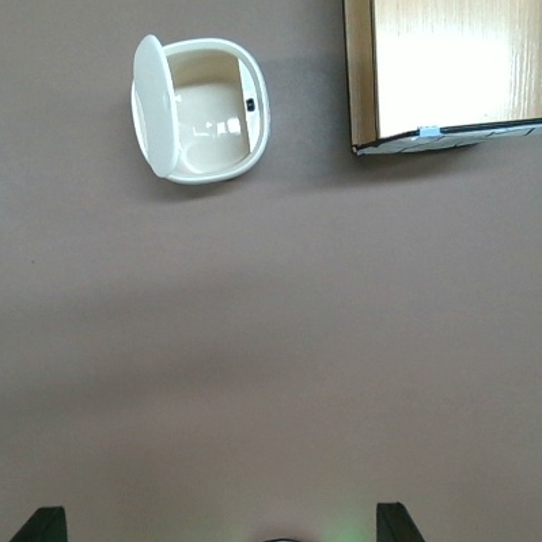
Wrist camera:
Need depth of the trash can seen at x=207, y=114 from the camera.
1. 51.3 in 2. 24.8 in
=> 2. 24.8 in
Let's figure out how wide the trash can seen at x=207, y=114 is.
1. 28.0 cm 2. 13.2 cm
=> 2. 13.2 cm
